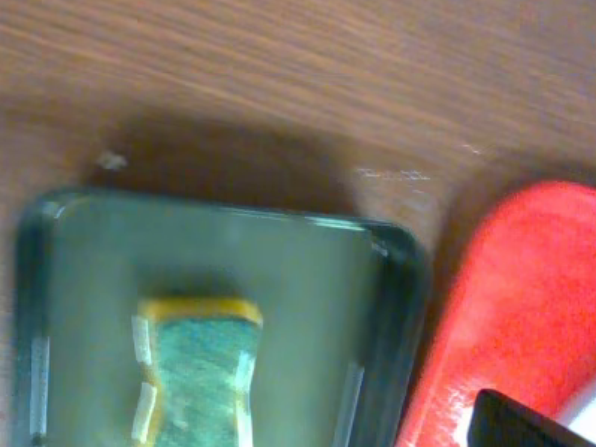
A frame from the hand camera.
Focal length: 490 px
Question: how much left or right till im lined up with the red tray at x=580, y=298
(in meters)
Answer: right: 0.210 m

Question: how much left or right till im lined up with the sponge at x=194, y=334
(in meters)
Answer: left: 0.019 m

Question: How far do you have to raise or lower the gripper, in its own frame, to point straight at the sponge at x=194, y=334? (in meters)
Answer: down: 0.073 m

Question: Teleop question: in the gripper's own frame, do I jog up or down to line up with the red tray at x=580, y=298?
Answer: down

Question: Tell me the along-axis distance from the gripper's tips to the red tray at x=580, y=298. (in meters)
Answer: about 0.178 m

